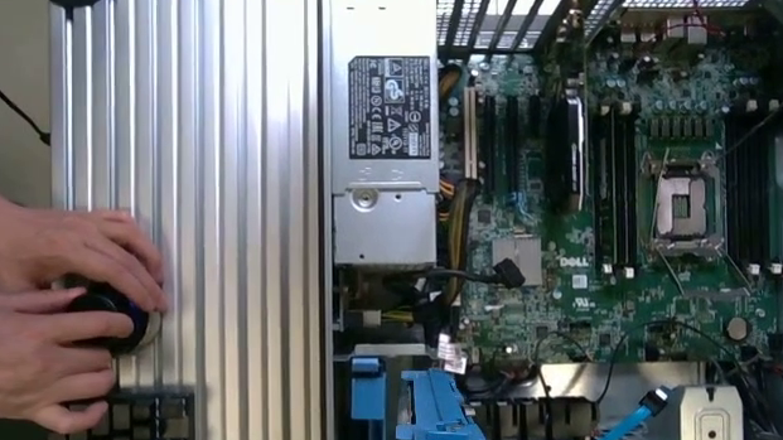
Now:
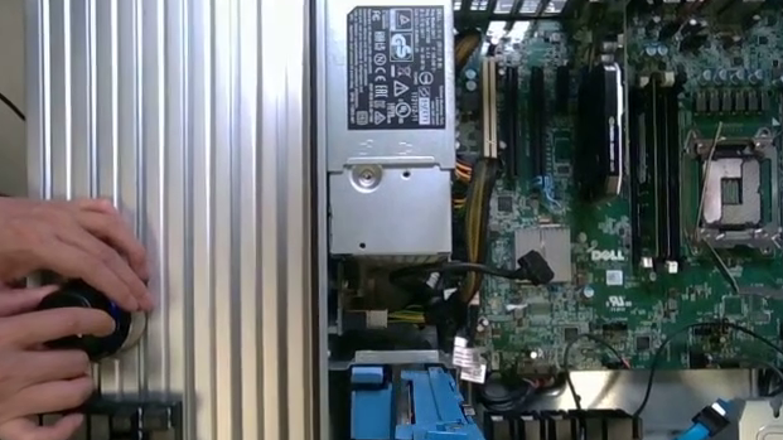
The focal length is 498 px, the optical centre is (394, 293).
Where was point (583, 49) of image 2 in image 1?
[552, 80]
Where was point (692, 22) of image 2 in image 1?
[646, 58]
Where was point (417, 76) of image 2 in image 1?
[408, 115]
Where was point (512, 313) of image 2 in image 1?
[490, 313]
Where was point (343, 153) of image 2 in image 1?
[345, 178]
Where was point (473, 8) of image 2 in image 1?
[456, 43]
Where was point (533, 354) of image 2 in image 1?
[509, 349]
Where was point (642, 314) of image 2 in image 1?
[604, 314]
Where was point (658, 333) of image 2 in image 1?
[618, 330]
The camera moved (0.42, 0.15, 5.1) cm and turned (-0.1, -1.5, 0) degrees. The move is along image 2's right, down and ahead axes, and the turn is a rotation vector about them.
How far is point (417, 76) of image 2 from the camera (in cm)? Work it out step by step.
Same point in image 1: (408, 115)
Lens distortion: small
Corrected for the turn = (408, 115) rotated by (0.1, 1.5, 0) degrees = (421, 114)
Parallax in y = 114 - 76 = 38 px
Pixels from centre = 114 - 293 = -179 px
Depth = (focal length × move down - pixels from centre × move ahead) / parallax = (498 × 0.15 - (-179) × 5.1) / 38 = (74.7 - (-912.9)) / 38 = 987.6 / 38 = 26.0 cm
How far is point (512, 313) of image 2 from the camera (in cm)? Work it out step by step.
Same point in image 1: (490, 313)
Lens distortion: small
Corrected for the turn = (490, 313) rotated by (0.1, 1.5, 0) degrees = (504, 312)
Parallax in x = 504 - 512 = -8 px, too small to triangulate
Depth by eye ≈ 40.3 cm
